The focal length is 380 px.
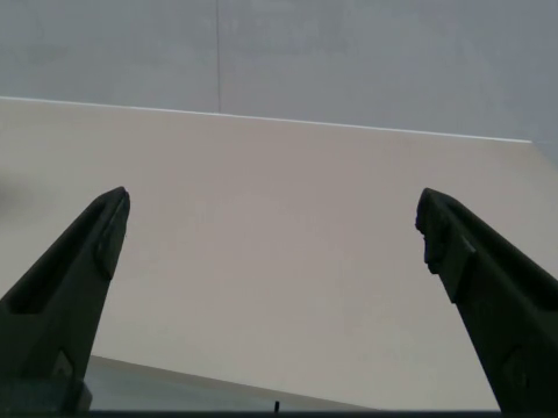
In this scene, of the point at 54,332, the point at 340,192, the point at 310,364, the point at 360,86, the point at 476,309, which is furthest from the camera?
the point at 360,86

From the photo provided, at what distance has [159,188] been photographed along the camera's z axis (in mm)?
504

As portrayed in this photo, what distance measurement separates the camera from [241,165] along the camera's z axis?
1.862 ft

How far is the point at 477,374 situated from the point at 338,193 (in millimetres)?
264

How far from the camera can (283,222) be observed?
47.0cm

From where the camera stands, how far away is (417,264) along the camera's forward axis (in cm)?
43.6

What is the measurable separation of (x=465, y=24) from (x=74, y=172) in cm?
68.2

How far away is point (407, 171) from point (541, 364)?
21.65 inches

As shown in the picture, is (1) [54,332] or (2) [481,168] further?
(2) [481,168]

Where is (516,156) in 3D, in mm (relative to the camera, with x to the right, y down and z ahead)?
(393, -88, 662)

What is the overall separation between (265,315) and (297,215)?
15.4 cm

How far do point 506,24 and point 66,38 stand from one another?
827 millimetres

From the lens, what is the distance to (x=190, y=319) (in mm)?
355

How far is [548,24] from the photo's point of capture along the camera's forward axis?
66.5 cm

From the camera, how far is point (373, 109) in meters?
0.77

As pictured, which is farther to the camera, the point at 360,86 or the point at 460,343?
the point at 360,86

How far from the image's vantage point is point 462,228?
3.97 inches

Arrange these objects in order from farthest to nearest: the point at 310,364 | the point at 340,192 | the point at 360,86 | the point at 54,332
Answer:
the point at 360,86
the point at 340,192
the point at 310,364
the point at 54,332

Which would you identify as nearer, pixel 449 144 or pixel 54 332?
pixel 54 332

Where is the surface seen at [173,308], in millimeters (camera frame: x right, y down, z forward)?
(-103, 97, 363)

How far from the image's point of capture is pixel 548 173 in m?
0.62

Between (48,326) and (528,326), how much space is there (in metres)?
0.09

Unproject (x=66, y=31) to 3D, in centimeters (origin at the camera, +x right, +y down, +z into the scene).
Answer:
(-43.6, -36.5, 74.4)
